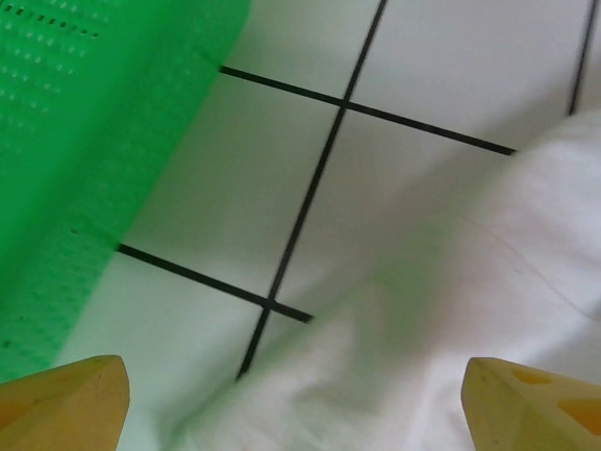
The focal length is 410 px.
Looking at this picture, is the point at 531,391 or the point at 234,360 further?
the point at 234,360

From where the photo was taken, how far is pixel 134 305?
0.173m

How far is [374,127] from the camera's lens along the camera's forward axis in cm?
19.3

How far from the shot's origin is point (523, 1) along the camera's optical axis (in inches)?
8.28

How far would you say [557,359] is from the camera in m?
0.161

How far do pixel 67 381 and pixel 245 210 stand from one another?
0.115m

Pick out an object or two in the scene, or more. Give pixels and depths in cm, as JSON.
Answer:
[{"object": "green basket", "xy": [41, 101], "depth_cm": 19.1}]

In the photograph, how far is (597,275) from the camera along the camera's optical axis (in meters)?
0.170

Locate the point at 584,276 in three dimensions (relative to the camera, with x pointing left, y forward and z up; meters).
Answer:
(-0.116, 0.170, -0.021)

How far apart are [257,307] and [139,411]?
6.2 centimetres

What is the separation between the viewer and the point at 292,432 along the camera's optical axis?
0.157 meters

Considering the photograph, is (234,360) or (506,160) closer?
(234,360)

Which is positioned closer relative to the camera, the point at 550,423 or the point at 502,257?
the point at 550,423

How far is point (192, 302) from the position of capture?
0.172m

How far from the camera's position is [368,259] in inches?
6.90

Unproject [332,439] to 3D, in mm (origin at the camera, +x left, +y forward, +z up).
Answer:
(-12, 156, -81)

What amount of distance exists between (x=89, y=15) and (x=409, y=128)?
17.4 cm

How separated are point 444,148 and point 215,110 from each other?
109 mm
